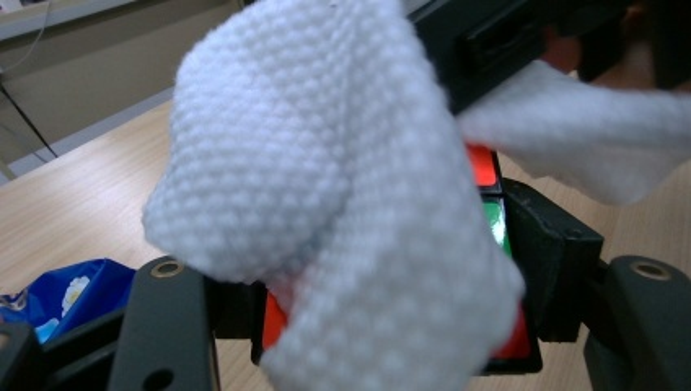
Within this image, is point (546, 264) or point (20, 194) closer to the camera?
point (546, 264)

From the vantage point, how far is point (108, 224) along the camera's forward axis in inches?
11.43

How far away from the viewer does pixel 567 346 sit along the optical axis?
0.517ft

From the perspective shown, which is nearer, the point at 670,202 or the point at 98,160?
the point at 670,202

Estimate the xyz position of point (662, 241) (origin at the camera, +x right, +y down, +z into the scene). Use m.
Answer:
(0.173, 0.025, 0.191)

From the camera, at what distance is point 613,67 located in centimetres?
10.1

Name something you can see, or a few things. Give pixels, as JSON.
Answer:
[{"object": "white wet wipe", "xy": [326, 186]}]

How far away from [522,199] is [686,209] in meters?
0.182

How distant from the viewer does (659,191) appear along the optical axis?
21.9 cm

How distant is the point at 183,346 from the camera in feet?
0.199

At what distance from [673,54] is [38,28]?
163.7 cm

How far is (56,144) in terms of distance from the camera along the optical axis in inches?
51.12

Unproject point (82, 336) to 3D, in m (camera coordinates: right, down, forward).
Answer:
(-0.055, 0.030, 0.074)

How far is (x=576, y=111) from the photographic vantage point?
80 millimetres

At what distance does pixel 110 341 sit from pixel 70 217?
29.9 centimetres

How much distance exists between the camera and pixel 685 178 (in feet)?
0.730

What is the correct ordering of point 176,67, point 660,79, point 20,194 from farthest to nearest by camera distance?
point 176,67
point 20,194
point 660,79

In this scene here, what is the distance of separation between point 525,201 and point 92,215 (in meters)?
0.340
